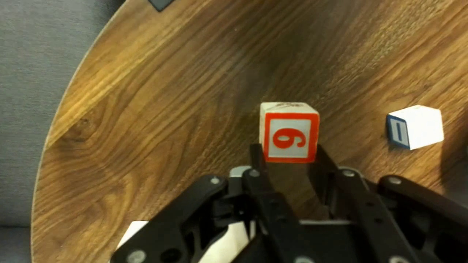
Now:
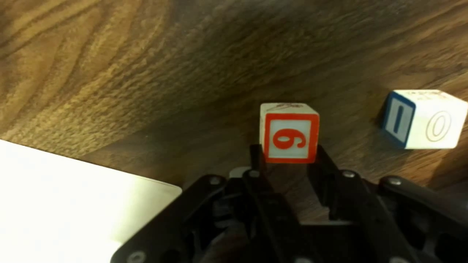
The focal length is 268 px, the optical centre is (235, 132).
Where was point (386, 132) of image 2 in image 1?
[394, 142]
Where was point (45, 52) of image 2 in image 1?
[161, 152]
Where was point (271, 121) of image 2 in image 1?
moved
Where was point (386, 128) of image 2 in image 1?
[393, 139]
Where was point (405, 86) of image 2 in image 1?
[395, 109]
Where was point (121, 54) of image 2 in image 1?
[208, 141]
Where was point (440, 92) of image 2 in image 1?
[420, 106]
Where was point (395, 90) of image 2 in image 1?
[390, 113]
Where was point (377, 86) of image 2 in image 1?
[377, 113]
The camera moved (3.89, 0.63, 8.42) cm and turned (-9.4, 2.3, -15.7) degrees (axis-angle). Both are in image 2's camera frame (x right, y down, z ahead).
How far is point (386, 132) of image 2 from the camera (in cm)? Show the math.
Match in image 1: (394, 142)
Lens distortion: small
Corrected for the turn = (394, 142) rotated by (9.4, -2.3, 15.7) degrees = (377, 139)
Shift in x = 377 - 386 = -9 px, too small to triangulate
Depth ≈ 18.1 cm
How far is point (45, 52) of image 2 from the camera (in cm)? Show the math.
Match in image 1: (161, 152)
Lens distortion: small
Corrected for the turn = (161, 152) rotated by (9.4, -2.3, 15.7) degrees = (152, 86)
Shift in x = 152 - 45 = 107 px
Pixels from centre = 152 - 235 = -83 px
Depth = (focal length × move right - pixels from centre × move ahead) / shift = (268 × 3.89 - (-83) × 8.42) / 107 = (1042.52 - (-698.86)) / 107 = 1741.38 / 107 = 16.3 cm
